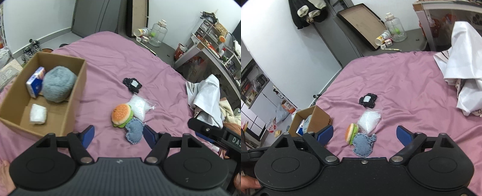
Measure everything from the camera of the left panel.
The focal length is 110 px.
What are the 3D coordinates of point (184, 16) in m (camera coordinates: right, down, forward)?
(0.569, -0.730, 0.636)

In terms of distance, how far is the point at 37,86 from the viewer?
0.238 m

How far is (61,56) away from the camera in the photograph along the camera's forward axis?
0.245m

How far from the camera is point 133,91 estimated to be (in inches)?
14.59

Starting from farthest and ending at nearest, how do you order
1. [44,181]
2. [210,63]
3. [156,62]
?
[210,63] → [156,62] → [44,181]

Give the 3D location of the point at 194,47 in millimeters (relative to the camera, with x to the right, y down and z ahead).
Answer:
(408, -290, 461)

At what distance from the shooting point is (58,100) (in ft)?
0.817

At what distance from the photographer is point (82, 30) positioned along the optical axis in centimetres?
124.9

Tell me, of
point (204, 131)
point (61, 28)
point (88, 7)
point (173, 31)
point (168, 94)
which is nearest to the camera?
point (204, 131)

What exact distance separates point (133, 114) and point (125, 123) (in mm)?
39

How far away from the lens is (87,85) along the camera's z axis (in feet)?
1.089

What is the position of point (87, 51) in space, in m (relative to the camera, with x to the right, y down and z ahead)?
(-0.130, -0.204, 0.418)

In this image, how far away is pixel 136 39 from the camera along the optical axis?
2.347 feet

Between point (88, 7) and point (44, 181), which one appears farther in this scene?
point (88, 7)

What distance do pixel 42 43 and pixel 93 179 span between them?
154.0 cm

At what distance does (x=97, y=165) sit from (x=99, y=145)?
208 mm

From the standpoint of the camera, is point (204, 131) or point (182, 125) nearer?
point (204, 131)

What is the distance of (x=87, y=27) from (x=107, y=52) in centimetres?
111.2

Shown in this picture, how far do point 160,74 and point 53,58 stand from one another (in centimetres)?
42.3

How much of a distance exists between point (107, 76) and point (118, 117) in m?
0.160

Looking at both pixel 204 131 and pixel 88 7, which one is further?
pixel 88 7

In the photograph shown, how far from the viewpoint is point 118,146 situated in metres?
0.256

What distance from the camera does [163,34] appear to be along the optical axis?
69.6 cm
